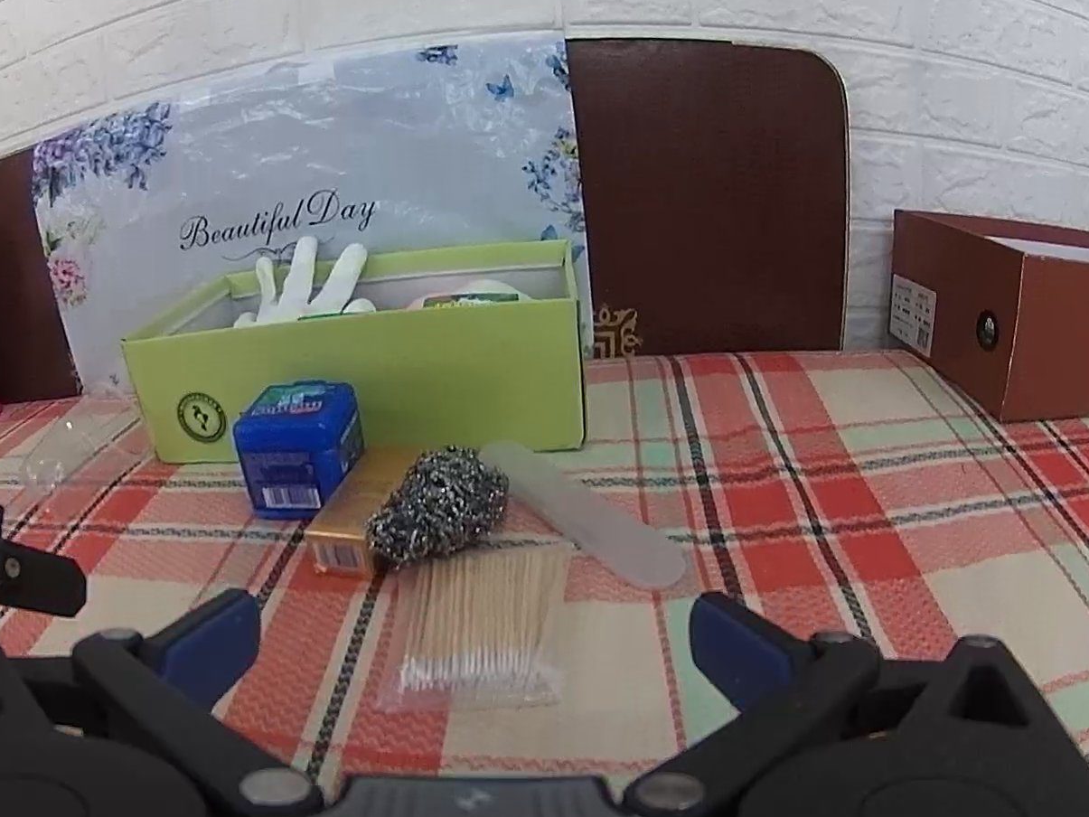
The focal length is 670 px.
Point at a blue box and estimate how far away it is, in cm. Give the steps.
Position in the image: (296, 438)
Edges: (239, 460), (362, 438)
Span in the image = √((362 − 239)² + (460 − 438)²) = 125 px
Real span ≈ 6.5 cm
Distance = focal length × real span ÷ span in the image = 670 × 6.5 ÷ 125 = 34.8 cm
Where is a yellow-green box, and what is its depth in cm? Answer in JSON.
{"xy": [497, 370], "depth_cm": 35.5}
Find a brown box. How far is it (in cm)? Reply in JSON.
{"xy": [1045, 320], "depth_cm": 29.5}
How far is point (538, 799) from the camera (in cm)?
5.6
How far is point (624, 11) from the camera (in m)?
0.422
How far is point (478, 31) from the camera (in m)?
0.442
